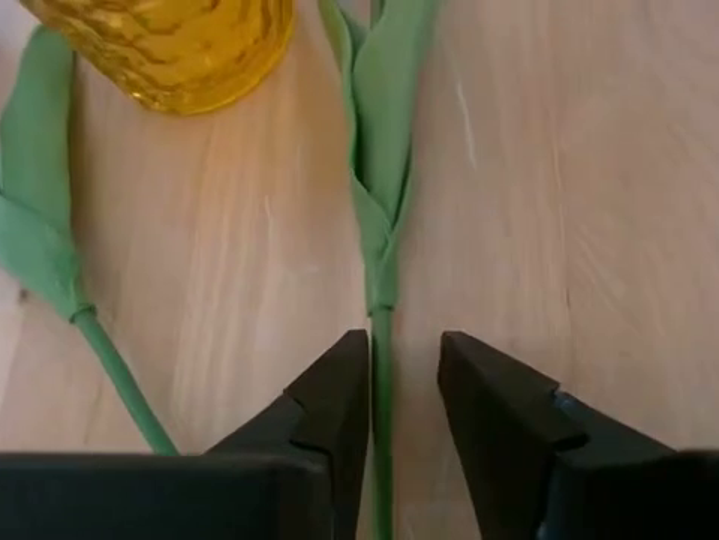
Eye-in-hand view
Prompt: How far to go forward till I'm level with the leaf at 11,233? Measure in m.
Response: 0.021m.

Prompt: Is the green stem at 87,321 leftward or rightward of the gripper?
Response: Left.

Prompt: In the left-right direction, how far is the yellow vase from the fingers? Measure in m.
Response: Left by 0.053m.

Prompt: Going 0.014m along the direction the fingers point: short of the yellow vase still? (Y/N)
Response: Y.

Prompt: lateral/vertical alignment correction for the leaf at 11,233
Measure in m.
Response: Left by 0.098m / up by 0.024m.

